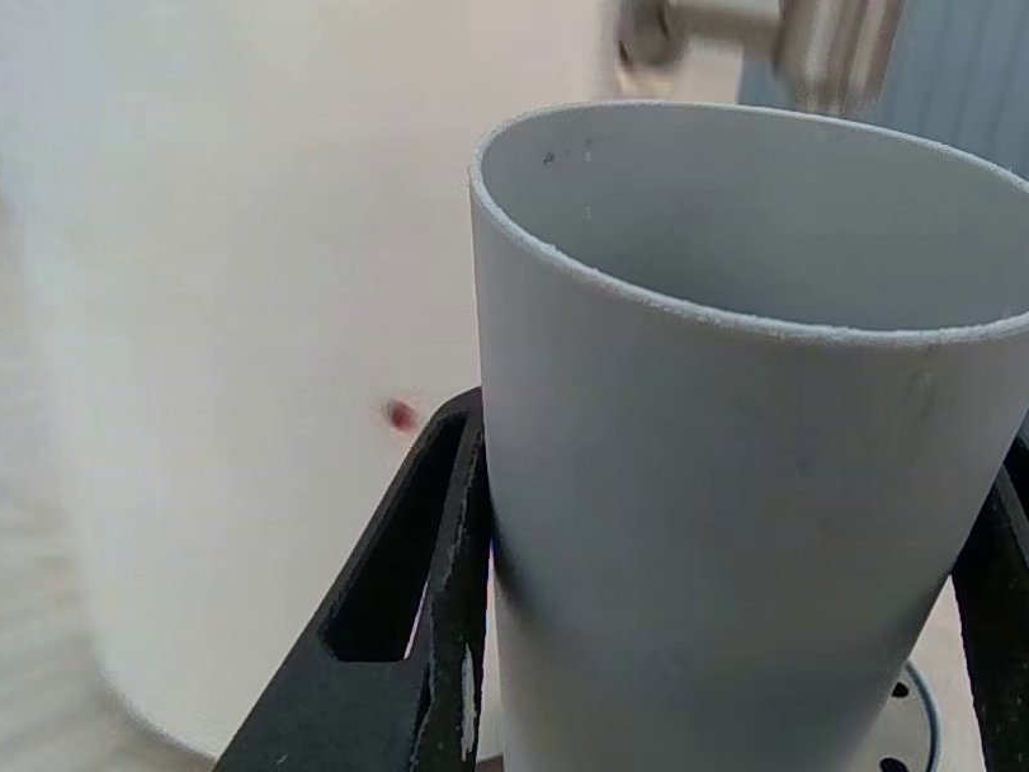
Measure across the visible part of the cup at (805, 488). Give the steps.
Physical span ≈ 5.6 cm
Endpoints: (491, 488), (990, 488)
Apparent span = 990 - 491 = 499 px
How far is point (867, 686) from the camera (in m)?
0.103
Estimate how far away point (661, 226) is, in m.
0.129
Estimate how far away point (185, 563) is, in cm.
22.5
